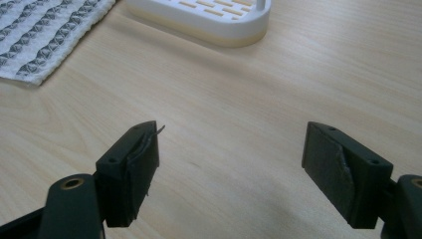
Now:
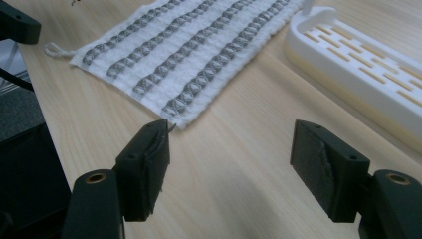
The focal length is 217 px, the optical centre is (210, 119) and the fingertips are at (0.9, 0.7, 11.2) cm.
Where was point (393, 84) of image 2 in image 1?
[229, 14]
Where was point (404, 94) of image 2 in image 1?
[236, 18]
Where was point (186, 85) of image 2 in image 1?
[39, 52]
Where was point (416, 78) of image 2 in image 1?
[245, 5]
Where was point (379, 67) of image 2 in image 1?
[219, 5]
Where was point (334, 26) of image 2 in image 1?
out of view
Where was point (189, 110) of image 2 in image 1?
[42, 68]
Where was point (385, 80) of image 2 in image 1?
[223, 13]
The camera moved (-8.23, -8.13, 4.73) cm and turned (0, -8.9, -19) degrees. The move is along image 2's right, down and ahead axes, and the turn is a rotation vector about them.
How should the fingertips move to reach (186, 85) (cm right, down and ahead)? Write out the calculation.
In image 1: (39, 52)
Lens distortion: small
With the camera's turn undone = (39, 52) rotated by (0, 8.9, 19) degrees = (115, 16)
Parallax in x = 115 - 186 = -71 px
Pixels from centre = 115 - 210 = -95 px
Depth = (focal length · move right - pixels from centre · move ahead) / parallax = (217 · (-8.23) - (-95) · 4.73) / (-71) = (-1785.91 - (-449.35)) / (-71) = -1336.56 / (-71) = 18.8 cm
Right of the camera = (x - centre x) · depth / focal length = (186 - 210) · 18.8 / 217 = -2.1 cm
Down from the camera = (y - centre y) · depth / focal length = (85 - 119) · 18.8 / 217 = -2.9 cm
Offset = (right, down, depth) - fingertips = (-2.1, -2.9, 18.8) - (0.9, 0.7, 11.2) = (-3.0, -3.6, 7.6) cm
Between the fingers? no
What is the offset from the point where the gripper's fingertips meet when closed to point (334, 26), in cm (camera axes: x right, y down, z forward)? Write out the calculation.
In image 1: out of view, so can't triangulate
Depth by eye ≈ 20.4 cm
Right of the camera ≈ 11.8 cm
Down from the camera ≈ -8.8 cm
Offset = (right, down, depth) - fingertips = (11.8, -8.8, 20.4) - (0.9, 0.7, 11.2) = (10.9, -9.5, 9.2) cm
Between the fingers? no
